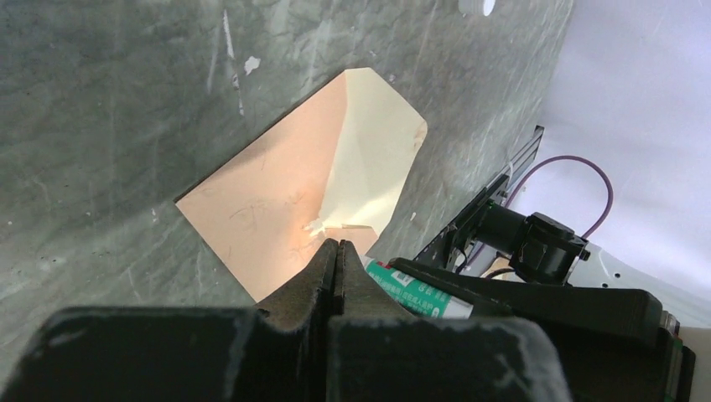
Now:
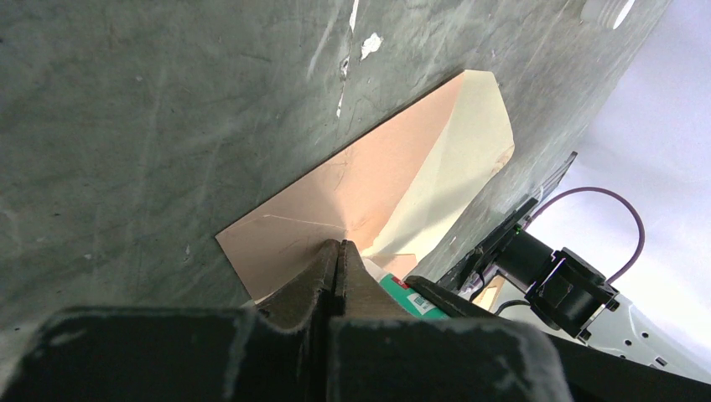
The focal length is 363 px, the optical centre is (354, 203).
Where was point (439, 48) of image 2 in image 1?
[314, 58]
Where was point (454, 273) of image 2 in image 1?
[434, 251]
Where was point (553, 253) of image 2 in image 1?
[525, 219]
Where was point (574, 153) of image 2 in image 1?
[540, 128]
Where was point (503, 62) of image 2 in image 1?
[388, 58]
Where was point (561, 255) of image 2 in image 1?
[531, 220]
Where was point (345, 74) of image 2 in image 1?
[237, 85]
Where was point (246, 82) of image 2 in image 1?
[165, 99]
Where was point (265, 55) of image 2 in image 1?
[174, 81]
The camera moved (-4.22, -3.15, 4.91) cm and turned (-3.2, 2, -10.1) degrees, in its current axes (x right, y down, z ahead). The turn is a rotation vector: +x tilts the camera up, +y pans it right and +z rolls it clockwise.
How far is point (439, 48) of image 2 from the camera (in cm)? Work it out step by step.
In image 1: (314, 58)
Lens distortion: small
Corrected for the turn = (314, 58) rotated by (3.2, -2, 10.1) degrees = (329, 27)
Shift in x = 329 - 439 = -110 px
Pixels from centre = 329 - 354 = -25 px
Depth = (focal length · move right - pixels from centre · move ahead) / shift = (363 · (-4.22) - (-25) · 4.91) / (-110) = (-1531.86 - (-122.75)) / (-110) = -1409.11 / (-110) = 12.8 cm
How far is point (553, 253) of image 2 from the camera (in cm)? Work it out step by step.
In image 1: (525, 219)
Lens distortion: small
Corrected for the turn = (525, 219) rotated by (3.2, -2, 10.1) degrees = (506, 227)
Shift in x = 506 - 553 = -47 px
Pixels from centre = 506 - 354 = 152 px
Depth = (focal length · move right - pixels from centre · move ahead) / shift = (363 · (-4.22) - 152 · 4.91) / (-47) = (-1531.86 - 746.32) / (-47) = -2278.18 / (-47) = 48.5 cm
